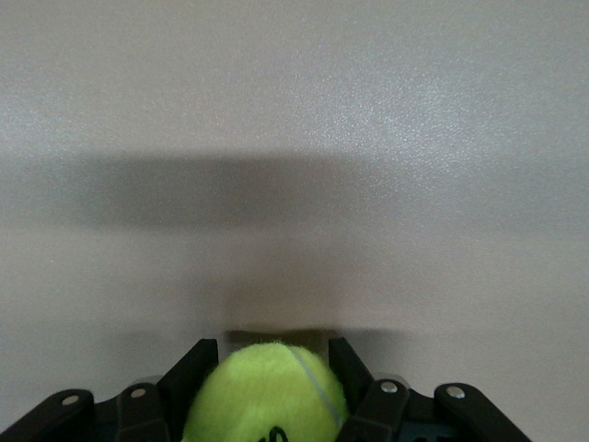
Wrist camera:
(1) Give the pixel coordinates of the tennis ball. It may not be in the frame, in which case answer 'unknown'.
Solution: column 268, row 395
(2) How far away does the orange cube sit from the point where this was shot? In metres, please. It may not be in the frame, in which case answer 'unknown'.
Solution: unknown
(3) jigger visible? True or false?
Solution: false
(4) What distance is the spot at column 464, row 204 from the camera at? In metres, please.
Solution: Looks like 0.137 m.
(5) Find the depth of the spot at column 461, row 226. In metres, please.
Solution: Maybe 0.139 m.
